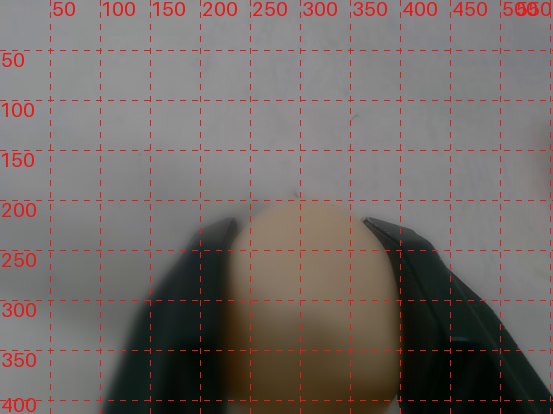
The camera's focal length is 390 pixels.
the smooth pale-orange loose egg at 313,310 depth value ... 6.8 centimeters.
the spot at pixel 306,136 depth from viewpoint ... 12.1 centimeters.
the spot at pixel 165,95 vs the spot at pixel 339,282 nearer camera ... The spot at pixel 339,282.
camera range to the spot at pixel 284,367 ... 6.7 centimeters.
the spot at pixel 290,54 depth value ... 13.2 centimeters.
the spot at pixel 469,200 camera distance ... 11.9 centimeters.
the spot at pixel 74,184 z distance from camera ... 10.6 centimeters.
